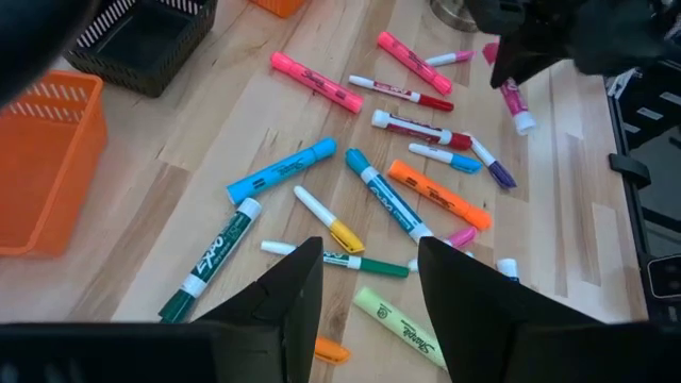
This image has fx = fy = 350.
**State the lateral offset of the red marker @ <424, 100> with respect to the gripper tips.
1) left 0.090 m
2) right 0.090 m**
2)

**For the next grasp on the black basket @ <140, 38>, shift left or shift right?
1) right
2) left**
2)

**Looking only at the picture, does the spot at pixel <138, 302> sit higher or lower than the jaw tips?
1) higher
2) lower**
2)

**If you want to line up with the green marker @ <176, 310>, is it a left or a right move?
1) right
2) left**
2)

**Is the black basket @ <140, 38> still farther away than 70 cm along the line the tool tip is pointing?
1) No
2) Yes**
1)

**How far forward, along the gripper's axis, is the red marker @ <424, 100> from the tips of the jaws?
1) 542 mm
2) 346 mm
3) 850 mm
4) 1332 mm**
2)

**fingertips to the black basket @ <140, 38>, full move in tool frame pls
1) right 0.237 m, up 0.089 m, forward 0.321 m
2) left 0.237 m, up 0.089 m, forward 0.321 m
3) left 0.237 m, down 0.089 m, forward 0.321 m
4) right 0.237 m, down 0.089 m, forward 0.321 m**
2)

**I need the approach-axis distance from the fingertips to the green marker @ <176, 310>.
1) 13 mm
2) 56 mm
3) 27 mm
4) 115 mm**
4)

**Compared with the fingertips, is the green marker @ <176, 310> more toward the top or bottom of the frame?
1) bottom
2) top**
1)

